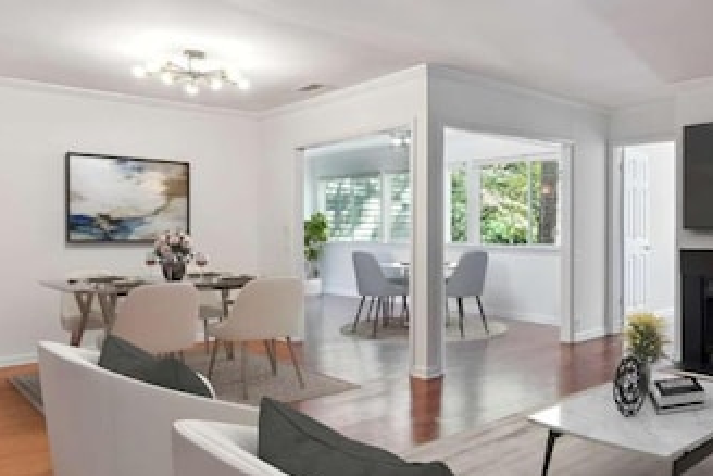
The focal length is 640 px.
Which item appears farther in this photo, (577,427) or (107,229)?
(107,229)

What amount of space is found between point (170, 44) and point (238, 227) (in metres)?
2.90

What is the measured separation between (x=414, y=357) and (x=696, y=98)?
3.19 m

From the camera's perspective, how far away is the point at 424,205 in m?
4.88

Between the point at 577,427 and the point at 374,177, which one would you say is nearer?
the point at 577,427

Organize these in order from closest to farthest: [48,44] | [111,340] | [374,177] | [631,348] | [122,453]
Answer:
[122,453] → [111,340] → [631,348] → [48,44] → [374,177]

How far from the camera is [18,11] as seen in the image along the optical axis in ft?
13.0

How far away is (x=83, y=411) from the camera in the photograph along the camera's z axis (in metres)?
1.94

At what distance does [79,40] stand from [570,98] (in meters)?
4.09

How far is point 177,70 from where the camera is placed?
15.3 feet

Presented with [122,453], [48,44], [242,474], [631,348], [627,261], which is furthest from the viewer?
[627,261]

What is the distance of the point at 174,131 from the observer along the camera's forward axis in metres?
6.73

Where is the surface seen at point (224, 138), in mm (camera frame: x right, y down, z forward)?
(-1351, -1078, 7058)

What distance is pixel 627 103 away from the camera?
607 centimetres

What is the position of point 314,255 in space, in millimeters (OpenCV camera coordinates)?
(-653, 284, 11153)

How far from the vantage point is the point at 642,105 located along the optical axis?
6100 millimetres

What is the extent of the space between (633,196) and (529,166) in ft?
4.69

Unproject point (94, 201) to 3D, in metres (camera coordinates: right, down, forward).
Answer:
(-2.35, -0.35, 6.28)

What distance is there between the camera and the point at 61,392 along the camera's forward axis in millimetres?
2078

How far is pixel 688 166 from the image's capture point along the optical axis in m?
4.95

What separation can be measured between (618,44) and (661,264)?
412 centimetres

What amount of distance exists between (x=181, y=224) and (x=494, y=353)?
133 inches

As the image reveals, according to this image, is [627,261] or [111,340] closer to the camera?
[111,340]
